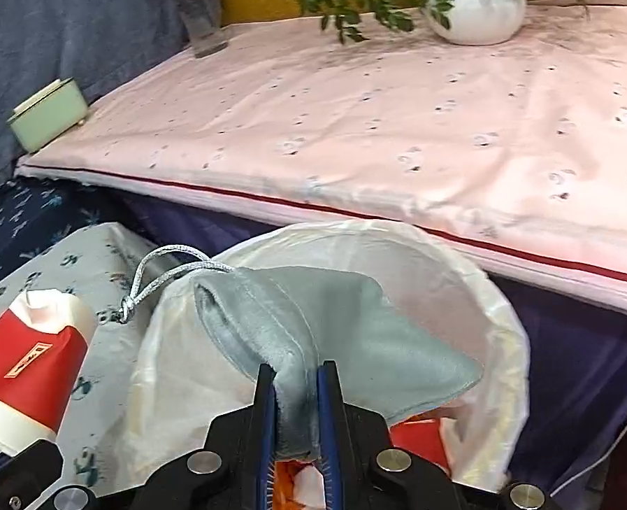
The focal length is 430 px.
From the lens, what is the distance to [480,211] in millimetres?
272

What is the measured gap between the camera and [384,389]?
5.15 inches

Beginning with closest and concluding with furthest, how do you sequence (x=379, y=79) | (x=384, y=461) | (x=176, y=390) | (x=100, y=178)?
1. (x=384, y=461)
2. (x=176, y=390)
3. (x=379, y=79)
4. (x=100, y=178)

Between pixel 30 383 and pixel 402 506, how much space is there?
16.3cm

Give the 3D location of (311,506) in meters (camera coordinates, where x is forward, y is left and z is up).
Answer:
(0.290, 0.000, -0.189)

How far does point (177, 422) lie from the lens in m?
0.262

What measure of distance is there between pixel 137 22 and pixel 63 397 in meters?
1.217

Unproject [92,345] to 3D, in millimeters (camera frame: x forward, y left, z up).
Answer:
(331, 189, -77)

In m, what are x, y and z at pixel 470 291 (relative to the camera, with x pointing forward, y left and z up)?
(0.254, -0.097, -0.022)

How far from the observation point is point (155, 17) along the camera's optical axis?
1.077 m

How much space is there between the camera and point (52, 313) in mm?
182

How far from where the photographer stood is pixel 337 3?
0.553 meters

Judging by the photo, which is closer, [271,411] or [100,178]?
[271,411]

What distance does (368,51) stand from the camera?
0.629 meters

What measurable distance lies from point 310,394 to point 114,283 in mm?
350

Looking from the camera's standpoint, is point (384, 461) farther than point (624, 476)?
No

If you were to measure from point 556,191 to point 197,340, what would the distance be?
0.288m

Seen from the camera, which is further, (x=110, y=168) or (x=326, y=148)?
(x=110, y=168)

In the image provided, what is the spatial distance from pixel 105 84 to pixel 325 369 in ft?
4.036

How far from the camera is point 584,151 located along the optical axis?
29.2 centimetres

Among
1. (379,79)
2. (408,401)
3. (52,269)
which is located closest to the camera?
(408,401)

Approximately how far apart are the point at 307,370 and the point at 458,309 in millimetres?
187

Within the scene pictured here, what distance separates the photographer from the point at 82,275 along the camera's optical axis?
0.430 metres
